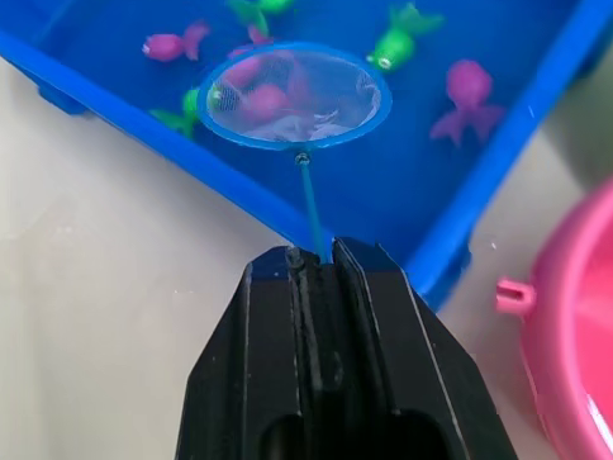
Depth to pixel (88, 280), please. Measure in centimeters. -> I'd estimate 27.8 centimeters.
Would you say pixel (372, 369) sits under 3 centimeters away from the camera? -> no
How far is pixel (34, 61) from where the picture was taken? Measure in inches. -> Somewhere near 8.9 inches.
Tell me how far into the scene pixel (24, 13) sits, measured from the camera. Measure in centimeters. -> Close to 28.4 centimeters.
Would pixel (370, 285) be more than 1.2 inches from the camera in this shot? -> yes
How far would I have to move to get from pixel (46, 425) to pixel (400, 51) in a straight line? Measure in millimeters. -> That's roughly 261 millimeters.
